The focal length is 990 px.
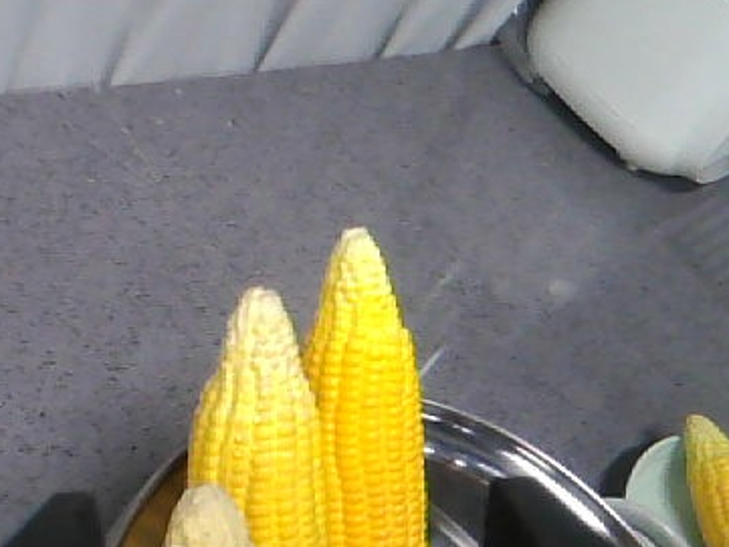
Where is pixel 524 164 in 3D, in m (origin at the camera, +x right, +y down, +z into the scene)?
(0.130, -0.089, 0.838)

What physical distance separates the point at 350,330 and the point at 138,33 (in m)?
0.38

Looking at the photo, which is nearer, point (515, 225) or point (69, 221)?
point (69, 221)

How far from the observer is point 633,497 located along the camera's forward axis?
0.60 m

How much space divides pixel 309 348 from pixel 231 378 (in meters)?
0.04

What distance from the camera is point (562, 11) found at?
33.00 inches

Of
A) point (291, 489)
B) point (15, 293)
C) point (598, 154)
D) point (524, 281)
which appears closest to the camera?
point (291, 489)

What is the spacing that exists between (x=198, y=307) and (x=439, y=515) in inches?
8.51

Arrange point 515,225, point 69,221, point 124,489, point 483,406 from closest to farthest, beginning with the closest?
point 124,489
point 69,221
point 483,406
point 515,225

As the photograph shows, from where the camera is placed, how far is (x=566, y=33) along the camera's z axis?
841mm

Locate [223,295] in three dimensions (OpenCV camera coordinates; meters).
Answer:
(-0.083, 0.013, 0.585)

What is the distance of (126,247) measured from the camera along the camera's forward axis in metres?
0.58

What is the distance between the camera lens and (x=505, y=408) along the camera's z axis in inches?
24.55

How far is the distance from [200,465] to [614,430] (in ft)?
1.35

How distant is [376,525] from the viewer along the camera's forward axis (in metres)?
0.34

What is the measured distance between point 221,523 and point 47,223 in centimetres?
35.5

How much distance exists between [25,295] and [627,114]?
0.52 m

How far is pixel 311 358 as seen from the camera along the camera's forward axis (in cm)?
33.8

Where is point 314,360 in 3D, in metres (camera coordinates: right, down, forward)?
(-0.017, 0.029, 0.336)

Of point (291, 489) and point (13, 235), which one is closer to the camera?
point (291, 489)

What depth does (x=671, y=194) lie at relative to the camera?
2.987 feet

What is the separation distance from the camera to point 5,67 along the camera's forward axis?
0.60 m
